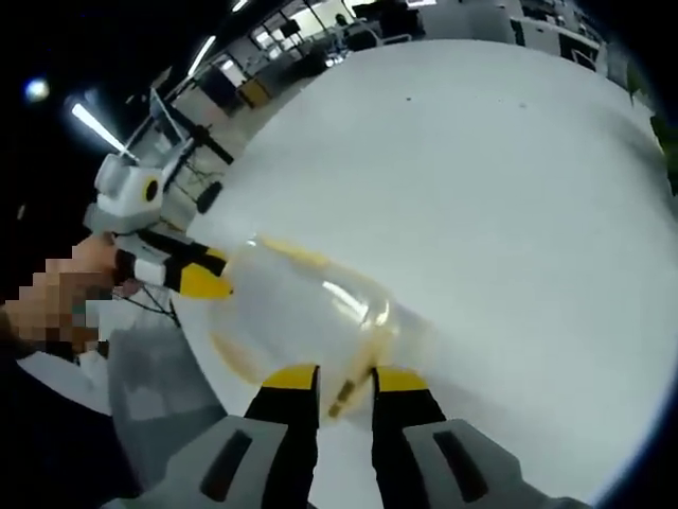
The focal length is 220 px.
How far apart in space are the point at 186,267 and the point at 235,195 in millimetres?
353

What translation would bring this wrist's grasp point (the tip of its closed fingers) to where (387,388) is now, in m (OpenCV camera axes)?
(0.007, -0.003, -0.047)

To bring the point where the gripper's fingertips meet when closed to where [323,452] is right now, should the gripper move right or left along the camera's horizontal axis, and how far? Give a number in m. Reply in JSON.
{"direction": "left", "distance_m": 0.030}

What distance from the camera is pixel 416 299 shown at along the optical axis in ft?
0.638

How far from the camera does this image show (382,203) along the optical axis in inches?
10.11

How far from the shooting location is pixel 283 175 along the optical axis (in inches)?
15.40

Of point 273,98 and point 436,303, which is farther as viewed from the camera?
point 273,98

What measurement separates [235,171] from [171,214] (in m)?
1.613

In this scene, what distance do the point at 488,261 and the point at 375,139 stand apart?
0.835 feet

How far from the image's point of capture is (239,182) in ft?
1.588

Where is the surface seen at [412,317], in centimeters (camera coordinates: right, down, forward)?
(6.3, 5.0, 19.0)

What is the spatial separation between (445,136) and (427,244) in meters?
0.177

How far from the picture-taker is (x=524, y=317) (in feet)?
0.458

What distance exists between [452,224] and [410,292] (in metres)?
0.082

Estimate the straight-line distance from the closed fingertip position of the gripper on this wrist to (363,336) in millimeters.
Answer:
73

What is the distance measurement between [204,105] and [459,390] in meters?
5.547

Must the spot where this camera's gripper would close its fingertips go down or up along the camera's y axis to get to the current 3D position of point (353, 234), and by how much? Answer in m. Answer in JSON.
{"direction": "up", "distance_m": 0.086}

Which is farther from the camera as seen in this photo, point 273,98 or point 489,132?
point 273,98

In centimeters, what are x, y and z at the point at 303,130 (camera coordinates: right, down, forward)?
(-9.0, -30.1, 44.9)

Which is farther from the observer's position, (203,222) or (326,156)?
(203,222)

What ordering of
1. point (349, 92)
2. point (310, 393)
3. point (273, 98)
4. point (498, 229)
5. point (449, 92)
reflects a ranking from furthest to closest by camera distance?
point (273, 98) > point (349, 92) > point (449, 92) > point (498, 229) > point (310, 393)

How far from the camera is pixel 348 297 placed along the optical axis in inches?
8.72

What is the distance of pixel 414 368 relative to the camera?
0.170 metres

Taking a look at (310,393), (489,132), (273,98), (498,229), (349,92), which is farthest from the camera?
(273,98)

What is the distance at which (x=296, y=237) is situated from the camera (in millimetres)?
300

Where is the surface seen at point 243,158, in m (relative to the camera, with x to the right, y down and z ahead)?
(-0.291, -0.303, 0.564)

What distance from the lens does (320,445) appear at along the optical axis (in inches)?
6.70
